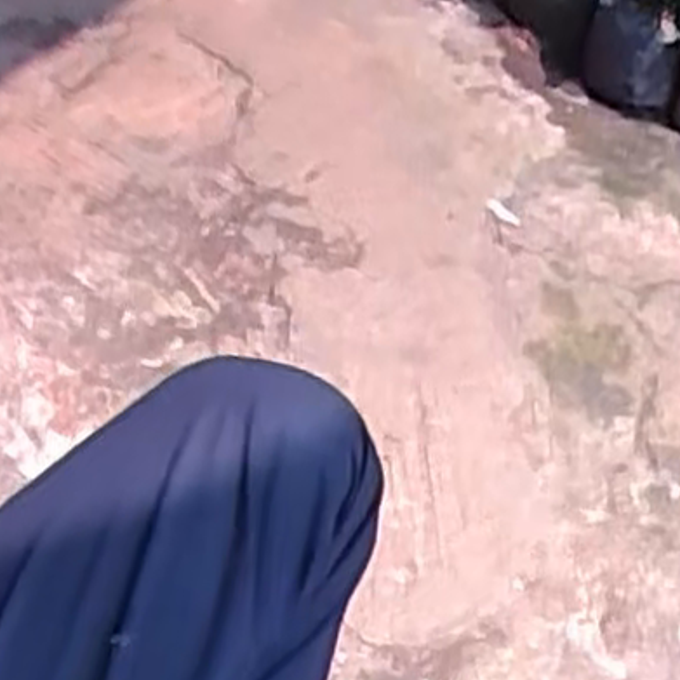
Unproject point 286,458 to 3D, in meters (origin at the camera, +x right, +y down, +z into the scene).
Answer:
(-0.023, 0.051, 0.562)

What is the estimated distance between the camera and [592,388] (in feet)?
3.596

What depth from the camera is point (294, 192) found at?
4.017 ft

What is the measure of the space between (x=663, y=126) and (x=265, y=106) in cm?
39.9

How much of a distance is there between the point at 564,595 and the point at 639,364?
9.79 inches

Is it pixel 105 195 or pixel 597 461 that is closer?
pixel 597 461

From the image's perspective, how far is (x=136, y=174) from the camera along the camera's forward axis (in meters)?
1.247

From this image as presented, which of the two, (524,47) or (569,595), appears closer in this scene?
(569,595)

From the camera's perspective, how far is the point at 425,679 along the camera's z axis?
922mm

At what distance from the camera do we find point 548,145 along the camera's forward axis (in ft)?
4.387

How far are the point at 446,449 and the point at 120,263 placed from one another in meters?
0.330

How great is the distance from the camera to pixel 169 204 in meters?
1.219

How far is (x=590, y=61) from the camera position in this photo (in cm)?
139.7

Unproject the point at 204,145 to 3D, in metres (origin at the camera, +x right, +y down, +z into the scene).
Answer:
(-0.134, -0.190, 1.309)

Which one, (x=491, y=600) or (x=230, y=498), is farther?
(x=491, y=600)

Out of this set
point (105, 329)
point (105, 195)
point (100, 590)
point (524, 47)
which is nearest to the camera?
point (100, 590)

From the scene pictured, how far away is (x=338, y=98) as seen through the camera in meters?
1.312

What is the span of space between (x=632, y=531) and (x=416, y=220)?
0.389 m

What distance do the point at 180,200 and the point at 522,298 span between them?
324mm

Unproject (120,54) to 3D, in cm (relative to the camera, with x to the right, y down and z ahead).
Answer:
(-22.1, -28.4, 134.5)

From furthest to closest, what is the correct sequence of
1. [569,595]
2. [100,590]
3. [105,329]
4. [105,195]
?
1. [105,195]
2. [105,329]
3. [569,595]
4. [100,590]

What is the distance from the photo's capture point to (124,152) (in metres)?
1.262

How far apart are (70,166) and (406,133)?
1.068 feet
